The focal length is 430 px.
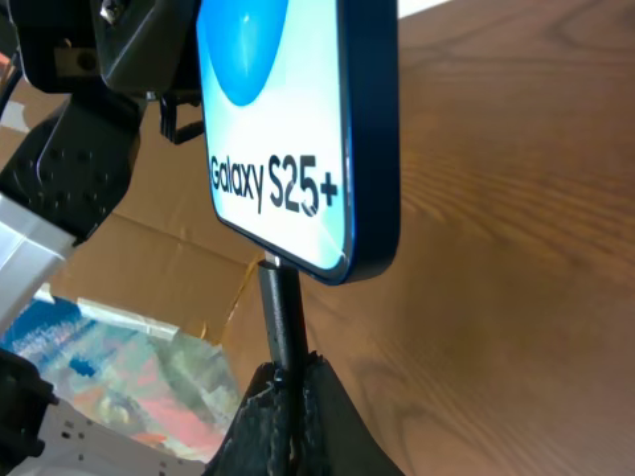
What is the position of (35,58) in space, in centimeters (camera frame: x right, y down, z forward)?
(-9.8, -6.3, 14.0)

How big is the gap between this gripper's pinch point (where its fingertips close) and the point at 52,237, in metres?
0.198

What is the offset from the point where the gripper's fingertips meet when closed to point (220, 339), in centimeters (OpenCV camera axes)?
(-23.2, 21.4, 94.4)

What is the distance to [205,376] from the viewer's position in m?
1.070

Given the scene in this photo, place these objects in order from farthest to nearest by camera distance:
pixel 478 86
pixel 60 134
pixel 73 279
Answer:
pixel 73 279
pixel 478 86
pixel 60 134

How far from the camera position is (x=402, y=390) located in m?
0.489

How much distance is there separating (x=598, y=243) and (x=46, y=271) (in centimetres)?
41.6

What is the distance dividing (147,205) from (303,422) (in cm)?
91.1

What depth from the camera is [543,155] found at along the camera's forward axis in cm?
45.6

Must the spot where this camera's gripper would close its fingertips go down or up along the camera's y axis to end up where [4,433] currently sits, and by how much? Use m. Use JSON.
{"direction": "down", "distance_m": 0.117}

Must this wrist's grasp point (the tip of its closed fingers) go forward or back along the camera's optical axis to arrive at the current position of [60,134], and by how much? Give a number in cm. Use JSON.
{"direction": "forward", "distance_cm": 11.1}

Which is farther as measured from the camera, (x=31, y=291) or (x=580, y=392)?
(x=580, y=392)

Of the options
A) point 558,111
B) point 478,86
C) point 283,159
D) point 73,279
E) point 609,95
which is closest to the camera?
point 283,159

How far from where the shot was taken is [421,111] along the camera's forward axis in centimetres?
67.0

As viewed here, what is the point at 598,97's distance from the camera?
42.8 centimetres

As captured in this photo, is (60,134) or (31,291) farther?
(31,291)

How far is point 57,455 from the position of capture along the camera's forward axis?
34.5 centimetres

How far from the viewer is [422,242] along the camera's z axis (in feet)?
1.828

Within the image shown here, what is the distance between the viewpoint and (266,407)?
7.0 centimetres

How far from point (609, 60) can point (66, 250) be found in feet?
1.644

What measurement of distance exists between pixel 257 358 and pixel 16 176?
0.669 m

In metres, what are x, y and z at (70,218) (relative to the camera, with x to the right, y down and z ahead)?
(-0.137, -0.011, 0.227)

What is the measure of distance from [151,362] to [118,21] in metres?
1.031

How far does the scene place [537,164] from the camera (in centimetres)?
45.5

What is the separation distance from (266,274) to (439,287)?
1.462 feet

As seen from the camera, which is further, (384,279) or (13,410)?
(384,279)

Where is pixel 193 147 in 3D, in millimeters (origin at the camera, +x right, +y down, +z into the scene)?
(-266, -195, 901)
